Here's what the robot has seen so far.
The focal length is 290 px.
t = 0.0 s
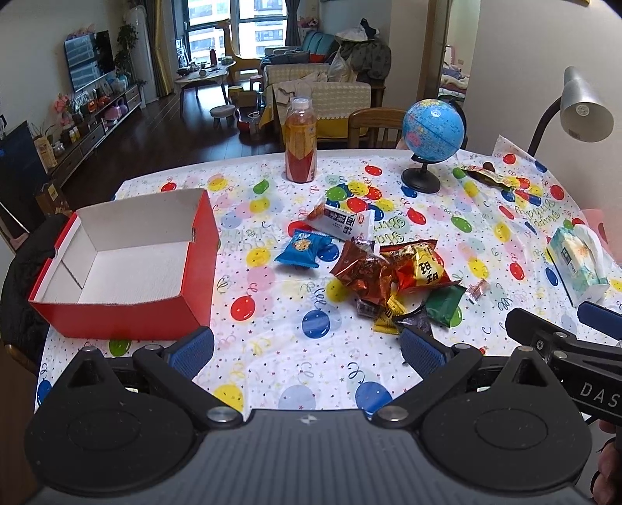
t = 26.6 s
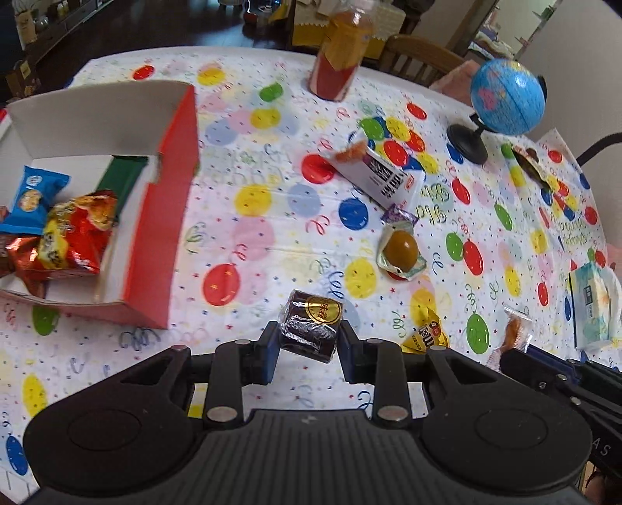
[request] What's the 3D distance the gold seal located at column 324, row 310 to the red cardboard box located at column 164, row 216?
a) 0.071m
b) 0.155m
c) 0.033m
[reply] b)
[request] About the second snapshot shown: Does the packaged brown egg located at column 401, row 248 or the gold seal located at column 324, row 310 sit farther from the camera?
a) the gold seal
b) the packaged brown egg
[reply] b)
